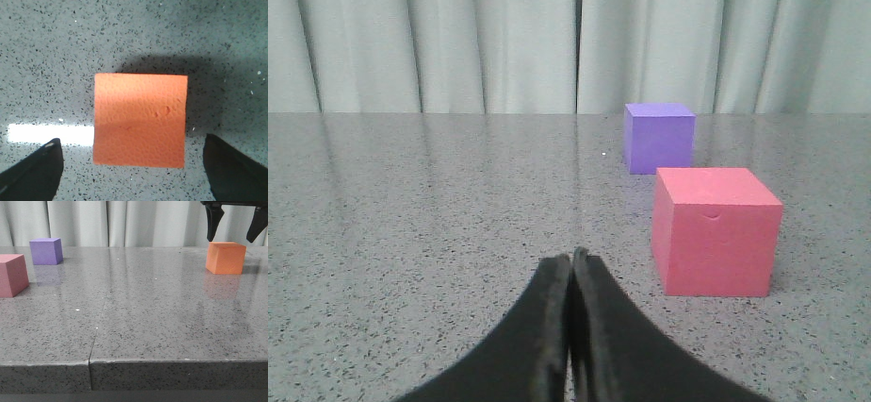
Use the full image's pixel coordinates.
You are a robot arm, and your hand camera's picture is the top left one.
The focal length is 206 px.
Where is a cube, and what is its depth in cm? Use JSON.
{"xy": [140, 119], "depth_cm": 13.3}
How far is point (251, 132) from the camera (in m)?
0.194
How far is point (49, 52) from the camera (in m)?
0.193
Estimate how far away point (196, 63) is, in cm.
19.1
